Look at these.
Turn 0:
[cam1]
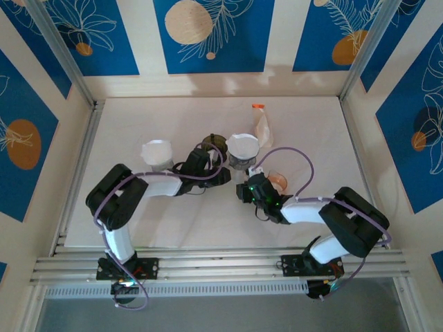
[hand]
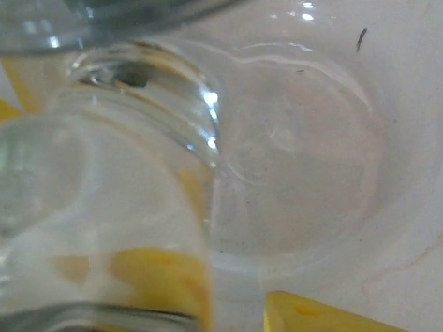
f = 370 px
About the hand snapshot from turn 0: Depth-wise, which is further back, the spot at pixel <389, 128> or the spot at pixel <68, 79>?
spot at pixel <68, 79>
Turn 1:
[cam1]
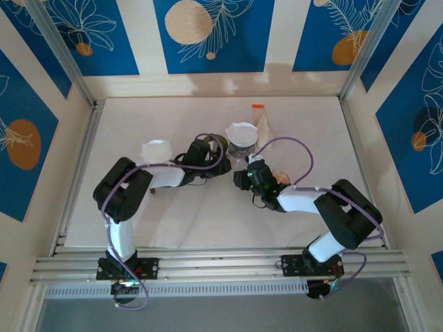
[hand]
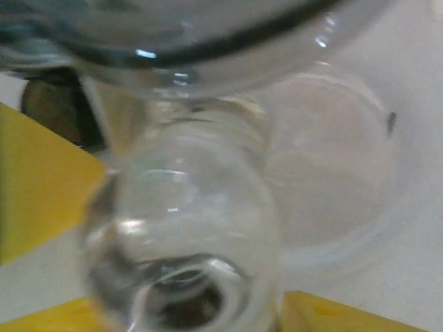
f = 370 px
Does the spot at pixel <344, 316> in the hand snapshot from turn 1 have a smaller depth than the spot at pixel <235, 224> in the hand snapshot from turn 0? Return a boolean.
true
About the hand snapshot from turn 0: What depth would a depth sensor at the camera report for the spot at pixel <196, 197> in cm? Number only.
13.6
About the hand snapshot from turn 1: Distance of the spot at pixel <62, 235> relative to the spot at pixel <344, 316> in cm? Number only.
13.5
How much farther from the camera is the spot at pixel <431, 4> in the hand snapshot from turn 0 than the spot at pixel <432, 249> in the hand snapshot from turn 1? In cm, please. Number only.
2.1
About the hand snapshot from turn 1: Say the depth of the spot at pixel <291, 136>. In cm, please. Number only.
15.8
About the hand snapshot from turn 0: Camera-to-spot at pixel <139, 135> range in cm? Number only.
15.5
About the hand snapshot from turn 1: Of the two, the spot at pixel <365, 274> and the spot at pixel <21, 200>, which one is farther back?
spot at pixel <365, 274>
